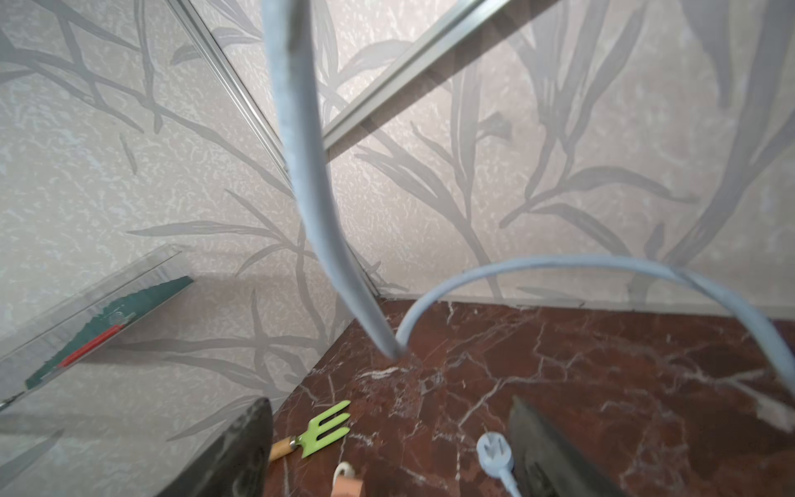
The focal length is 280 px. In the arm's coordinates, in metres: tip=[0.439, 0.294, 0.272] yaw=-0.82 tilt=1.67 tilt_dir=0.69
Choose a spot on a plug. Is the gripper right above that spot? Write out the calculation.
Plug: pixel (495, 451)
Where the gripper would land: below the image
Gap right in the image ≈ -0.013 m
Gap up in the image ≈ 0.147 m
Image right, in the arm's axes = (cos(yaw), sin(yaw)) = (cos(-0.82), sin(-0.82)) = (0.682, -0.731)
Image up, in the arm's axes = (-sin(yaw), cos(yaw)) = (0.731, 0.682)
Move = gap right * image right + gap up * image up = -0.013 * (0.682, -0.731) + 0.147 * (0.731, 0.682) = (0.099, 0.110) m
Target = tip + move = (0.439, 0.294) + (0.099, 0.110) = (0.538, 0.404) m
Length of the move = sqrt(0.099^2 + 0.110^2) = 0.148 m
Lined up (within 0.02 m)? 0.148 >= 0.02, so no
